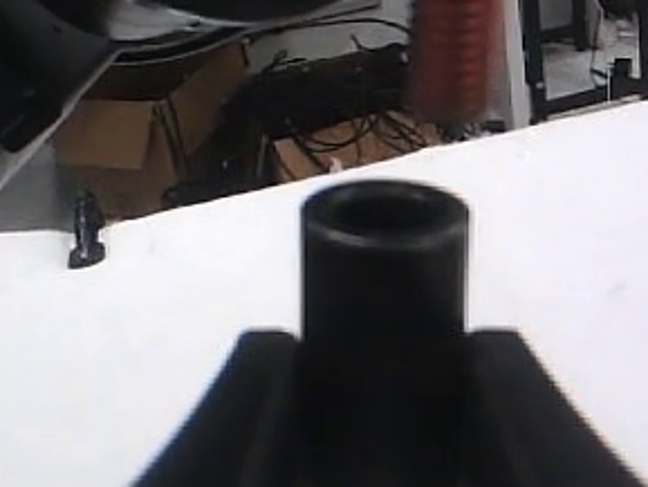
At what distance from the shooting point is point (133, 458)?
1.821ft

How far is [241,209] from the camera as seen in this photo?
74.3 centimetres

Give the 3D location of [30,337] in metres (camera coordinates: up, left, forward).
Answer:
(-0.053, 0.169, 0.658)

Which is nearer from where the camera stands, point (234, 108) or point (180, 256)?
point (180, 256)

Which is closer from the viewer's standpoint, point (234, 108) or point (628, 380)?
point (628, 380)

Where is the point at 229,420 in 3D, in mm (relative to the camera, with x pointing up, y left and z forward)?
(-15, 8, 98)

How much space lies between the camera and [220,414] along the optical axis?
9.9 centimetres

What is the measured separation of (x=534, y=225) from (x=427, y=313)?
1.871 ft

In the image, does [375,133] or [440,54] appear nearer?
[440,54]

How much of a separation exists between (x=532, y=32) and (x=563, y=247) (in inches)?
67.00

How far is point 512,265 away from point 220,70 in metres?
1.697

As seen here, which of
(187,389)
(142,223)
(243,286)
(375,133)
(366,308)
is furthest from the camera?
(375,133)

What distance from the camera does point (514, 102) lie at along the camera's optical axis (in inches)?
83.54

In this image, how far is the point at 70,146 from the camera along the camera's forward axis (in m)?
2.204

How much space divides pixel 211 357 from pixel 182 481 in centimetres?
52.6

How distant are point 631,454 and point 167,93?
5.658ft

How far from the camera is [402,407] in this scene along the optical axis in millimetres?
109

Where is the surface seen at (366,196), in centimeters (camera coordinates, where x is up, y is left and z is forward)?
(0.5, -0.4, 11.4)

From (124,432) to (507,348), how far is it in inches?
18.96

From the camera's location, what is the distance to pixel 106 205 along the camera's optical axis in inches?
88.13

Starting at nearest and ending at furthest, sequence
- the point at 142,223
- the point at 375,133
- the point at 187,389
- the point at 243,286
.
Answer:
the point at 187,389 < the point at 243,286 < the point at 142,223 < the point at 375,133

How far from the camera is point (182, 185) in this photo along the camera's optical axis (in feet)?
7.051

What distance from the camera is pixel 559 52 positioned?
259.8 centimetres
